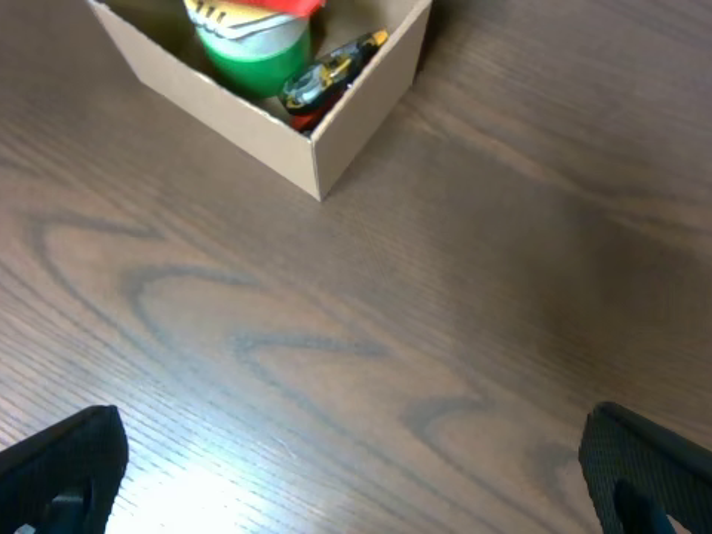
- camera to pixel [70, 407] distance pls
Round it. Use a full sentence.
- Pixel [70, 407] is at a depth of 0.34 m.
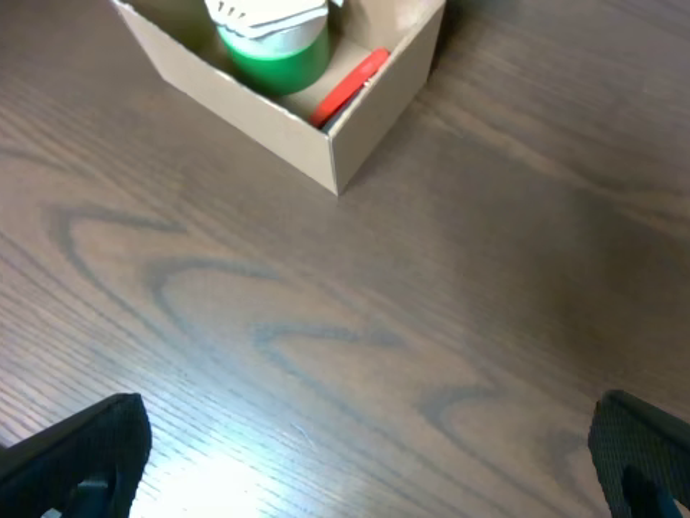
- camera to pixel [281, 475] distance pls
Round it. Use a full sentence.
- Pixel [281, 475] is at a depth of 0.34 m.
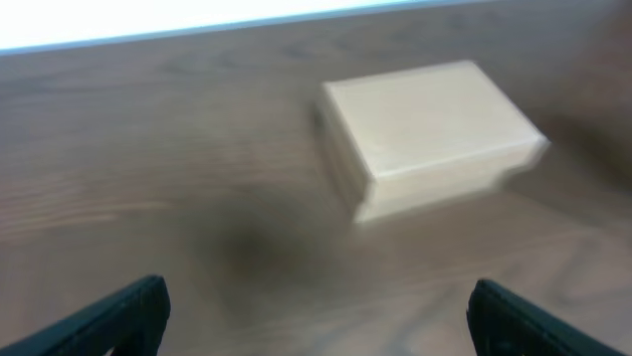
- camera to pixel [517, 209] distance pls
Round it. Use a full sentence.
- Pixel [517, 209] is at a depth of 0.40 m.
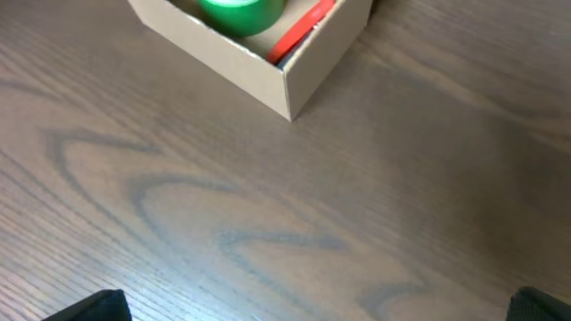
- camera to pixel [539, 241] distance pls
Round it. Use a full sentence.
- Pixel [539, 241] is at a depth of 0.34 m.
